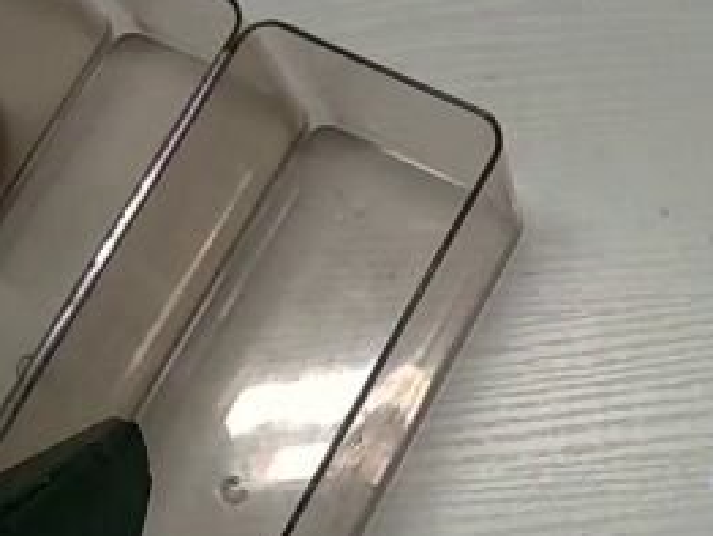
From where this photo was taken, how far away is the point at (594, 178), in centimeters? 31.3 cm
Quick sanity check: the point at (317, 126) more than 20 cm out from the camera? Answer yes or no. Yes
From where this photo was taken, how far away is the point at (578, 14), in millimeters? 330 mm
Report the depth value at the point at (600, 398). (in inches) 11.5 in
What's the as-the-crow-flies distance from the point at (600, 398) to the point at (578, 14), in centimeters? 12.1 cm
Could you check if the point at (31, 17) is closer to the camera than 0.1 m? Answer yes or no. No
